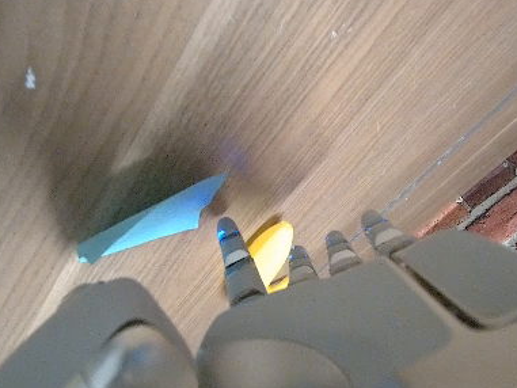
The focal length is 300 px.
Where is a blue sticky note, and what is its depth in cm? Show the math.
Pixel: (149, 217)
Opposite edges: (83, 262), (213, 196)
Size in the image = sqrt((213 - 83)^2 + (262 - 196)^2) = 146 px
True size ≈ 8.9 cm
Depth = focal length * true size / size in the image = 300 * 8.9 / 146 = 18.3 cm
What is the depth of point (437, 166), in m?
0.390
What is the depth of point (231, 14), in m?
0.126
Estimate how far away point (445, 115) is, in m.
0.298
